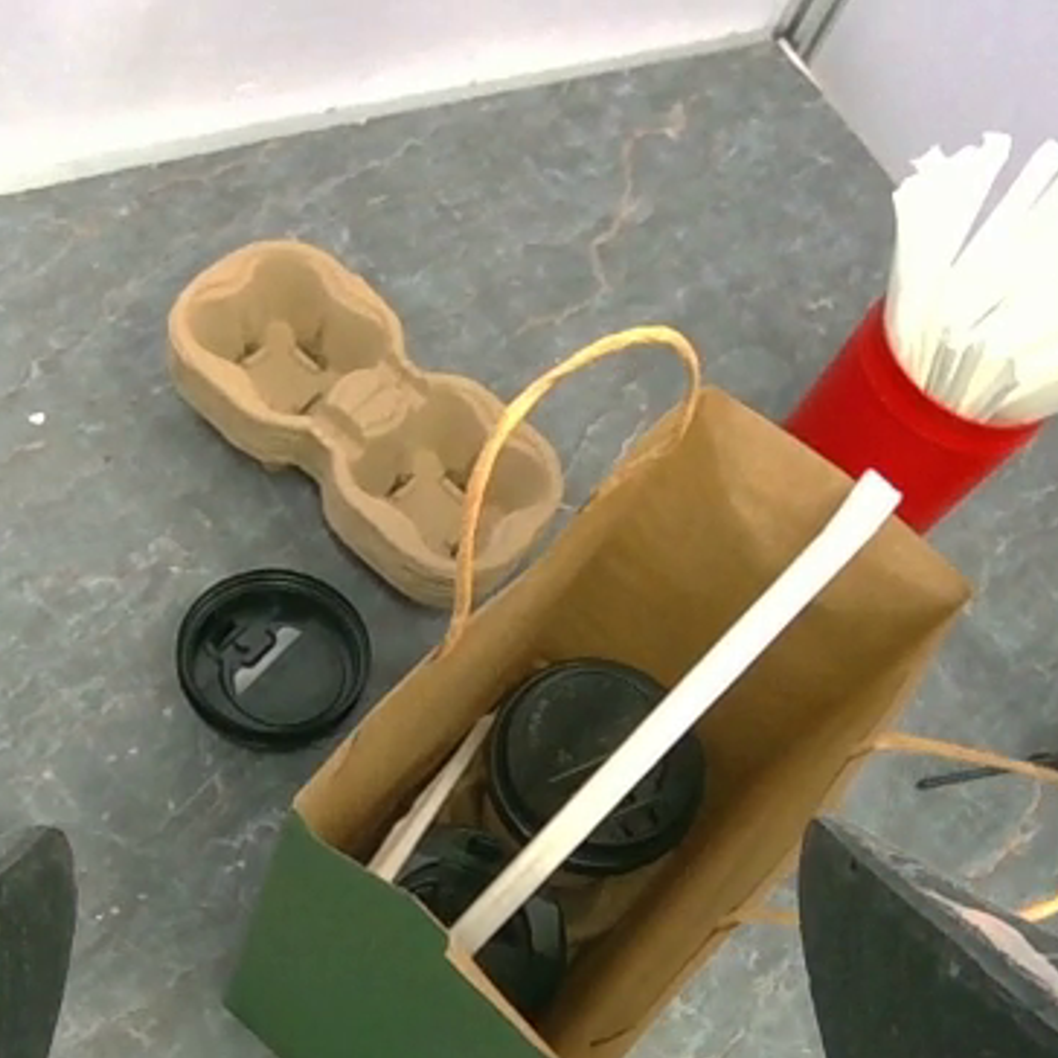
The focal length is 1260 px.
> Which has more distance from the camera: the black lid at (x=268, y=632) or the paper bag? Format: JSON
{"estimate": "black lid"}
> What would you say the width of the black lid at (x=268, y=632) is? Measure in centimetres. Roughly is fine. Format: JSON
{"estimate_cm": 9}
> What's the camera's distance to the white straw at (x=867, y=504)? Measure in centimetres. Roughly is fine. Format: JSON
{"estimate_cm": 41}
